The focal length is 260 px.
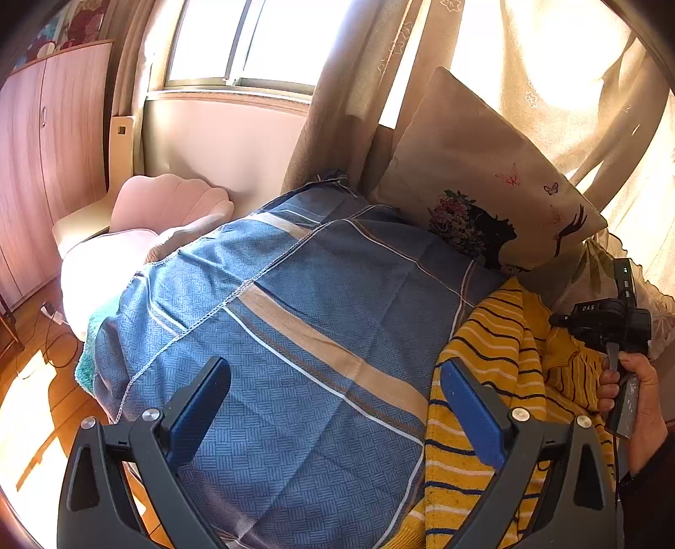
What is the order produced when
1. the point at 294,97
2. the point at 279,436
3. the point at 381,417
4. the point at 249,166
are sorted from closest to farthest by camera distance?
1. the point at 279,436
2. the point at 381,417
3. the point at 294,97
4. the point at 249,166

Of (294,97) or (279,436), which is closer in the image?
(279,436)

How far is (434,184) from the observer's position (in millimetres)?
379

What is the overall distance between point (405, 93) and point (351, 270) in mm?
375

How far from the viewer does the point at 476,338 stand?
274mm

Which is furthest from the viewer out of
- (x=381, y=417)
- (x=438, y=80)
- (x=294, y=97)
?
(x=294, y=97)

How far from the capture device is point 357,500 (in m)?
0.136

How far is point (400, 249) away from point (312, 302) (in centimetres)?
17.9

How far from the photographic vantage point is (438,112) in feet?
0.975

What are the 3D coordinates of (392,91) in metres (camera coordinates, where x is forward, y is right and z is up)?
(0.403, 0.114, 0.379)

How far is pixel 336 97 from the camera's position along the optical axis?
16.01 inches

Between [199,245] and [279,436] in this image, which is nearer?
[279,436]

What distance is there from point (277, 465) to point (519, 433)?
15.5cm

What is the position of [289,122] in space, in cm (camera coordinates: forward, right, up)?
(56.5, -11.7, 40.8)

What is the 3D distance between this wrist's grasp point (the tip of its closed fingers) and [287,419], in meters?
0.089

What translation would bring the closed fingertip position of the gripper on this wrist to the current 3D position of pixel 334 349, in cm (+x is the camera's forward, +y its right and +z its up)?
(10.6, 0.0, -2.7)

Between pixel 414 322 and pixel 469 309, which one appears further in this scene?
pixel 469 309

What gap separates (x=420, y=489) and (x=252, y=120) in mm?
830

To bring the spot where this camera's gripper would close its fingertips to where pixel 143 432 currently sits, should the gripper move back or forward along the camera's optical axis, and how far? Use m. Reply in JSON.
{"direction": "back", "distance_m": 0.078}

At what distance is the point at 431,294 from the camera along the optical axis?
33.6cm

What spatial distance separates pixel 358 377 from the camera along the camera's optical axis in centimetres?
22.1

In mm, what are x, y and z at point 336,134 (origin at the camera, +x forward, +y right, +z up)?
(480, 2, 311)

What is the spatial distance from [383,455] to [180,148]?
1130mm

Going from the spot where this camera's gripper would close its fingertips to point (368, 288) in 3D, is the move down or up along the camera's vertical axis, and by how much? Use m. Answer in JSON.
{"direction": "up", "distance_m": 0.028}

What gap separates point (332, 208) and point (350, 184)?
0.148 m

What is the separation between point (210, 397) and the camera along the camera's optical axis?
87 mm

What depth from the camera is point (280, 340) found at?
0.747ft
